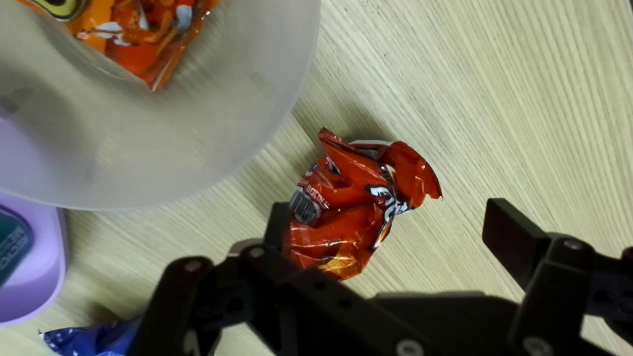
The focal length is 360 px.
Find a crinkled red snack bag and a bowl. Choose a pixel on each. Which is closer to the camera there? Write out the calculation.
Crinkled red snack bag: at (370, 181), depth ≈ 23.9 cm
Bowl: at (113, 146), depth ≈ 20.8 cm
Comparison: 20.8 < 23.9
Answer: bowl
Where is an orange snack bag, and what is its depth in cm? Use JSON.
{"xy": [141, 31], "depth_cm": 19.7}
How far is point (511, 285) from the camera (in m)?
0.38
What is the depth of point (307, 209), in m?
0.25
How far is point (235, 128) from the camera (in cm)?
20.8
